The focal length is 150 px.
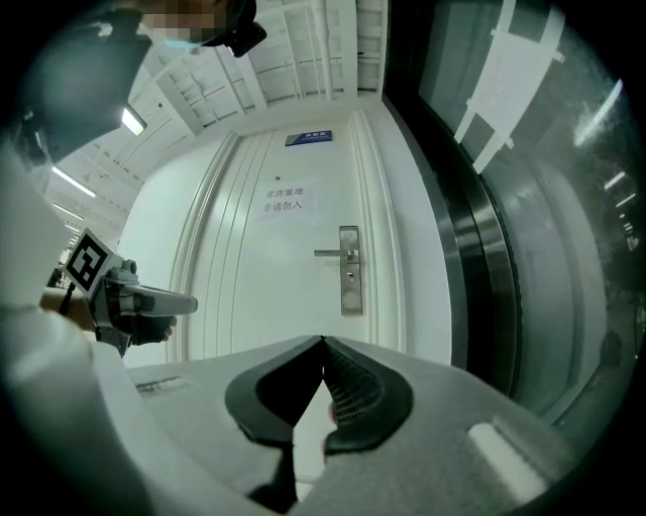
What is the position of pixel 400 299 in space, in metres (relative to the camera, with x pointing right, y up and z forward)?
(0.230, -0.127, 0.431)

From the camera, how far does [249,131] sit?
2.761 feet

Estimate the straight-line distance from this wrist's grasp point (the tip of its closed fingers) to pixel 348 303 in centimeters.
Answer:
41.0

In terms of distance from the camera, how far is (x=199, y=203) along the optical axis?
2.188 ft

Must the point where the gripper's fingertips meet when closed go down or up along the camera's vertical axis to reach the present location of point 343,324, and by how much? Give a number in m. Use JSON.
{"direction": "down", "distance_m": 0.168}

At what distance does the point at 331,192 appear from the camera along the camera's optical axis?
0.629 metres

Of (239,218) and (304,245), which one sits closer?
(304,245)

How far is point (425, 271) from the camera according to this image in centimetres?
46.6

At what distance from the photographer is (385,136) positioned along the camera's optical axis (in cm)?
67.2

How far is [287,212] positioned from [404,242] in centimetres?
48.3

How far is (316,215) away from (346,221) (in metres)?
0.127

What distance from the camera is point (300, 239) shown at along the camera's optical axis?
1.923 ft

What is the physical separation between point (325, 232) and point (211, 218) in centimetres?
61.8

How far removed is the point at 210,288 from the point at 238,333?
240 mm

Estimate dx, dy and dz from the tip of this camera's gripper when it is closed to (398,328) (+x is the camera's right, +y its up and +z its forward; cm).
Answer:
(22.8, -15.8, 30.5)

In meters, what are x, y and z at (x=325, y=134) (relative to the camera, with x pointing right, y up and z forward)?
(0.001, 0.735, 0.749)

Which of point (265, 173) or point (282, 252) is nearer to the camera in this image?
point (282, 252)

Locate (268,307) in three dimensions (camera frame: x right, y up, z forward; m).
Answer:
(-0.208, -0.183, 0.526)

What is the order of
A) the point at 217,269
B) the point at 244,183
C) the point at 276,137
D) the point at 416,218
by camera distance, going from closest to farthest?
the point at 416,218, the point at 217,269, the point at 244,183, the point at 276,137

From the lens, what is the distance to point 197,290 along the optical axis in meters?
0.574

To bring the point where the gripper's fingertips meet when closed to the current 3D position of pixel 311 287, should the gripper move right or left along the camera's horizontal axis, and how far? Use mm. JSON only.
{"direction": "left", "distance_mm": 43}

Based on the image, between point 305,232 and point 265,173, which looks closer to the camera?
point 305,232

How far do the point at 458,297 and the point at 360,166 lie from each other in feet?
2.126

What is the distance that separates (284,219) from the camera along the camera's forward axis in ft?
2.031

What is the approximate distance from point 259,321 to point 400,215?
0.662 metres

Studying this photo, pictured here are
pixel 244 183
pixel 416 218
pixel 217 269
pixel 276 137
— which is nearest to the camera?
pixel 416 218

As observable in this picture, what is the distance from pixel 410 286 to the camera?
0.454 m
